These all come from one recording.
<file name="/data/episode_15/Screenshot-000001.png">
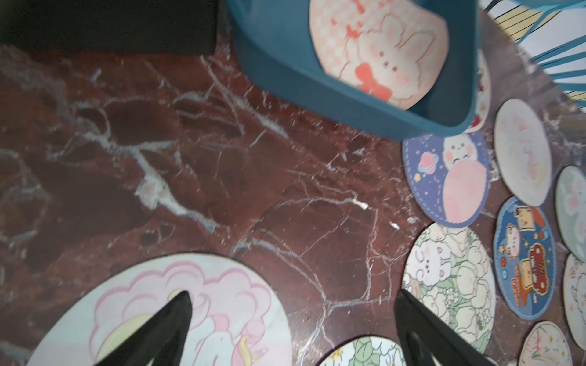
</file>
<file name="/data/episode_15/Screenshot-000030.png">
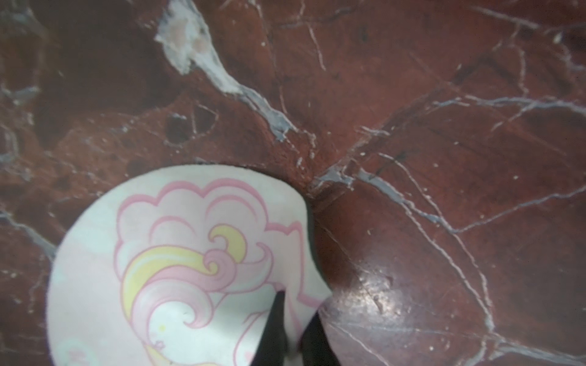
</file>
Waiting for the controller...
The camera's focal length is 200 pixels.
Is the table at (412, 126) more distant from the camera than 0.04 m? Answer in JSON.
{"estimate": true}
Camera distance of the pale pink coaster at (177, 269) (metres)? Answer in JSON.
{"estimate_m": 0.094}
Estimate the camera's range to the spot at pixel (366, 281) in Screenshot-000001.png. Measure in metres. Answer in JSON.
{"estimate_m": 0.221}
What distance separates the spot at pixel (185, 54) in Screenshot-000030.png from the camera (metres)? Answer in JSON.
{"estimate_m": 0.083}
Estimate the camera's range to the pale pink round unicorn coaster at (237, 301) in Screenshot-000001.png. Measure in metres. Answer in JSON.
{"estimate_m": 0.172}
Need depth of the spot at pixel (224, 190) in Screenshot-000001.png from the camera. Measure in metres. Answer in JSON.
{"estimate_m": 0.179}
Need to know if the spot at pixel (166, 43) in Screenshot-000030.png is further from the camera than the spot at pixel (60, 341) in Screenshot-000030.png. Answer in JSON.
{"estimate": false}
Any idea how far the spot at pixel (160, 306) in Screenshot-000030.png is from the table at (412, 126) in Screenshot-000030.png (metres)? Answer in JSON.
{"estimate_m": 0.134}
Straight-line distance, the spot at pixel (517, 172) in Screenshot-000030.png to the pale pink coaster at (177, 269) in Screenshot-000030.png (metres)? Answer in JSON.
{"estimate_m": 0.148}
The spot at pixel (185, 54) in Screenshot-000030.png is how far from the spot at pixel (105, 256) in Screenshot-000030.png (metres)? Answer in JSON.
{"estimate_m": 0.093}
